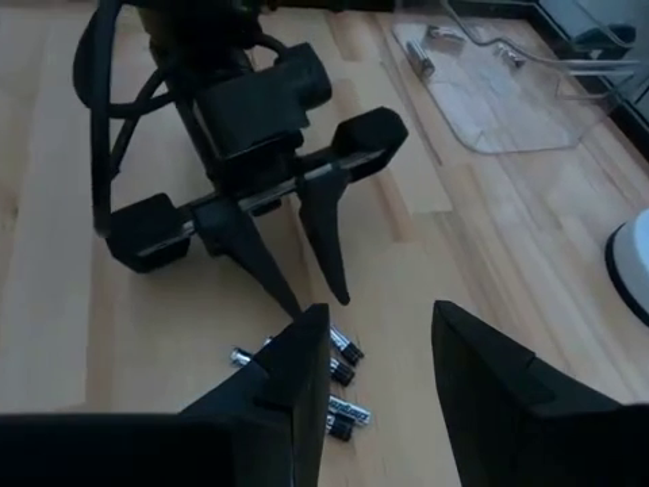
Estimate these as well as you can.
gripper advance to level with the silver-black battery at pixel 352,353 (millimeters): 135
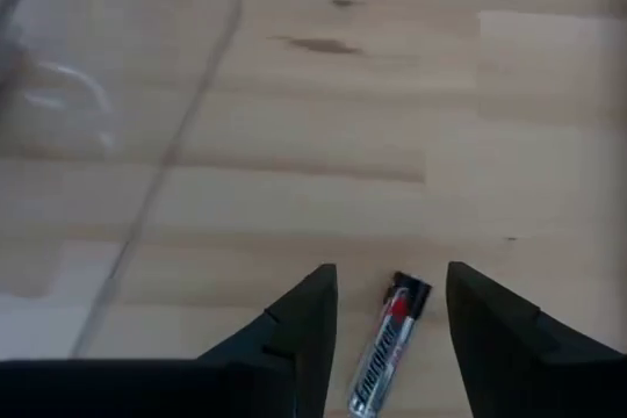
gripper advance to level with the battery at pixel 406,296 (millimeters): 19
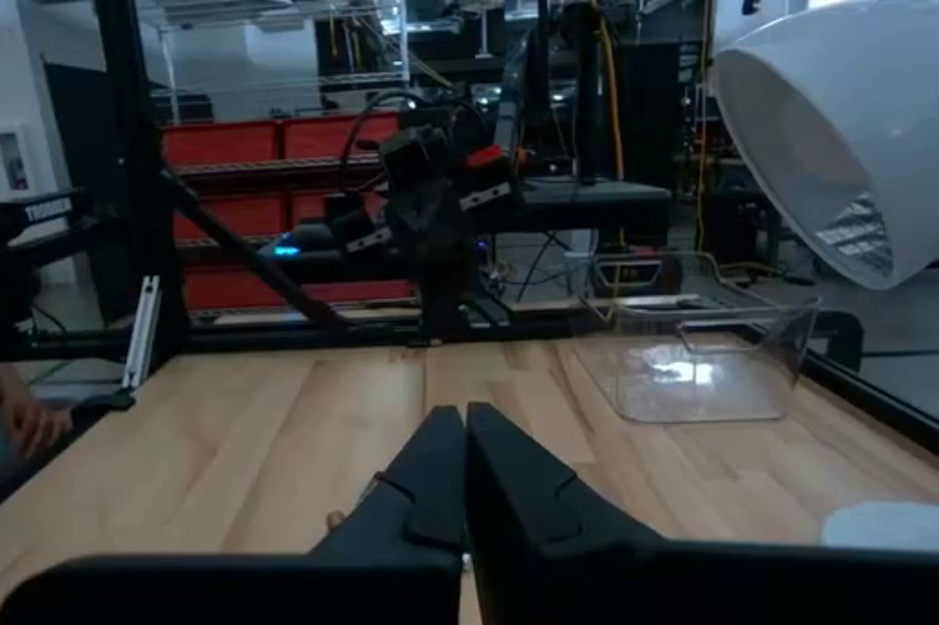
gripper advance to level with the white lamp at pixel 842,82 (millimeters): 140
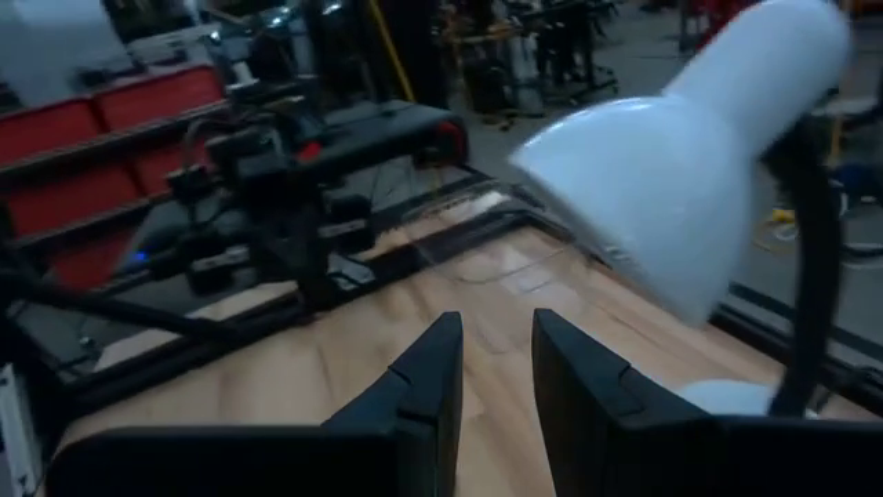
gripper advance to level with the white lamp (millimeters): 104
